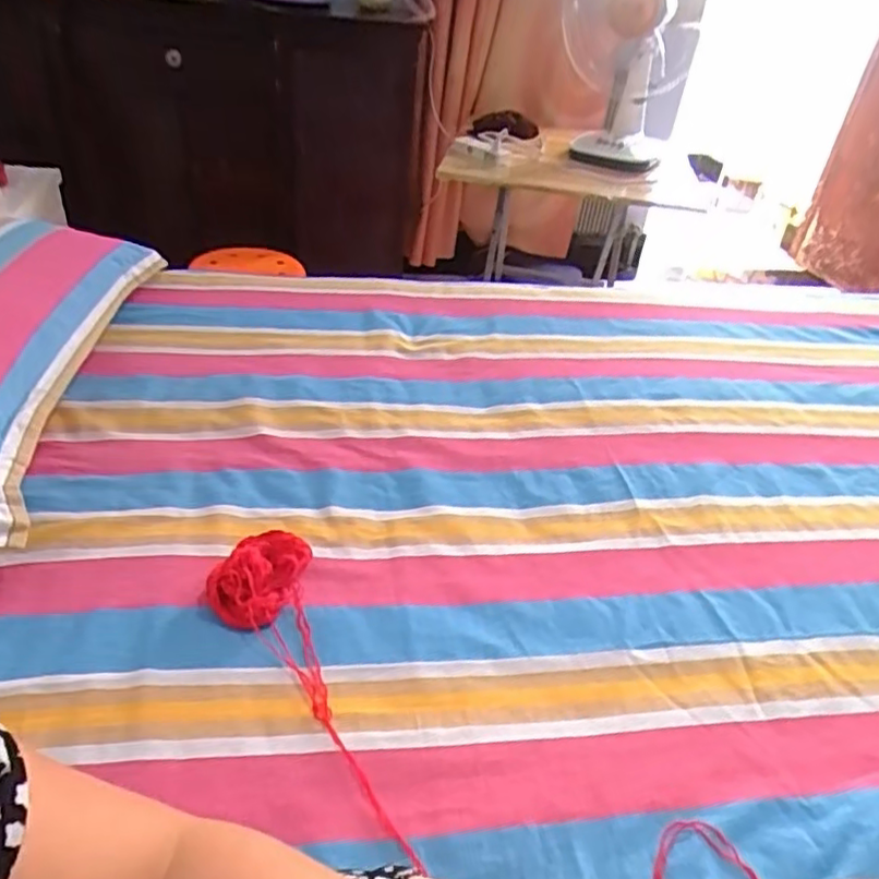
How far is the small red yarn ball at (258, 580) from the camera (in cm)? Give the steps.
Opposite edges: (218, 619), (301, 537)
Real span: about 10.8 cm
Span in pixels = sqrt((301 - 218)^2 + (619 - 537)^2) = 117 px
Focal length: about 680 px
Distance from the camera = focal length * real span / span in pixels = 680 * 10.8 / 117 = 62.8 cm
